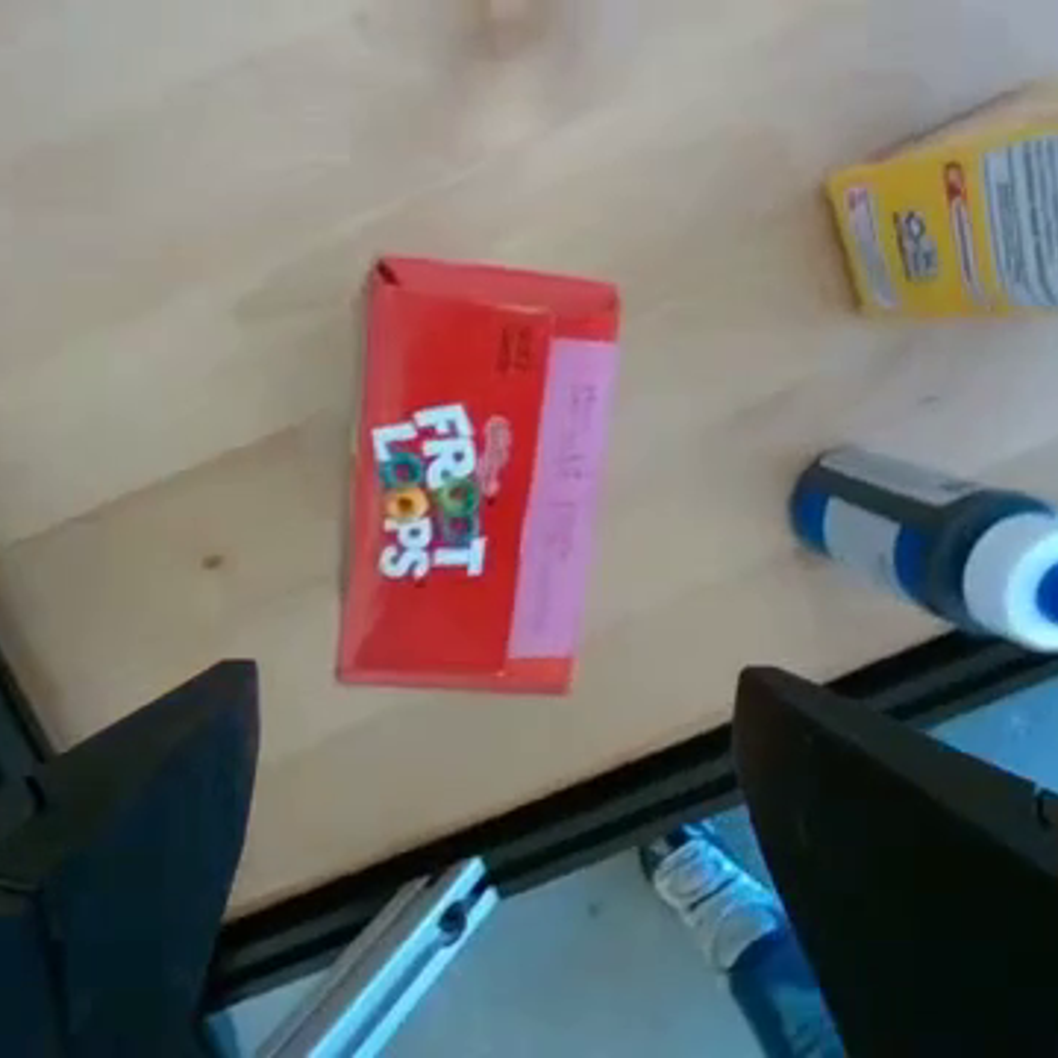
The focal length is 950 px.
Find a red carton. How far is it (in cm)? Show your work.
Position in the image: (492, 362)
Edge pixels: (462, 684), (497, 269)
Span in pixels = sqrt((497 - 462)^2 + (684 - 269)^2) = 416 px
Actual span ≈ 7.0 cm
Depth = focal length * actual span / span in pixels = 950 * 7.0 / 416 = 16.0 cm
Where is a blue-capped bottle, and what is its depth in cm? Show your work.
Position in the image: (962, 545)
Edge pixels: (966, 628), (1008, 491)
Span in pixels = sqrt((1008 - 966)^2 + (628 - 491)^2) = 143 px
Actual span ≈ 3.3 cm
Depth = focal length * actual span / span in pixels = 950 * 3.3 / 143 = 21.9 cm
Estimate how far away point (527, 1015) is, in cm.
131.8
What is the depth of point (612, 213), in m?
0.268
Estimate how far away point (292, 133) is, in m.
0.257
